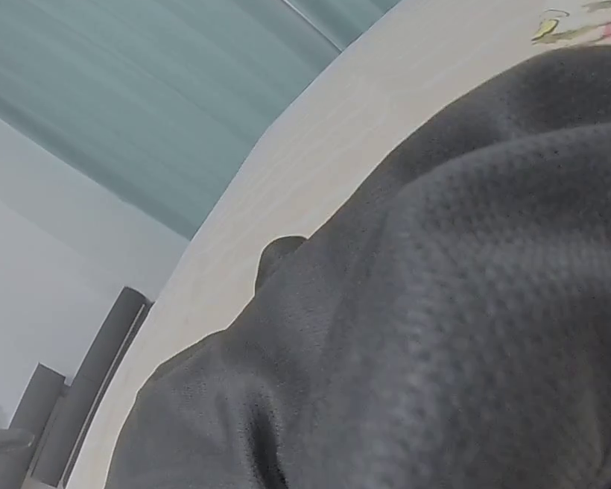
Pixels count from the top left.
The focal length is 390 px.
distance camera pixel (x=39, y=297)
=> 2023 millimeters
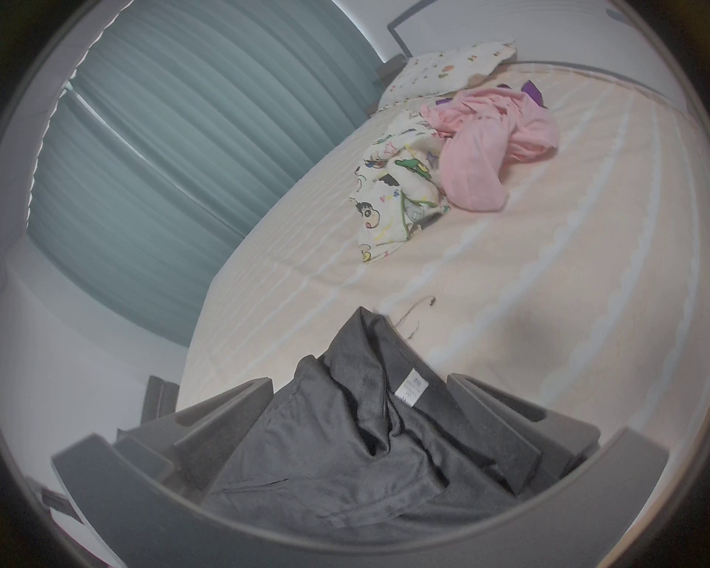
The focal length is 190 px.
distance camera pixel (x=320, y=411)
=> 164 millimeters
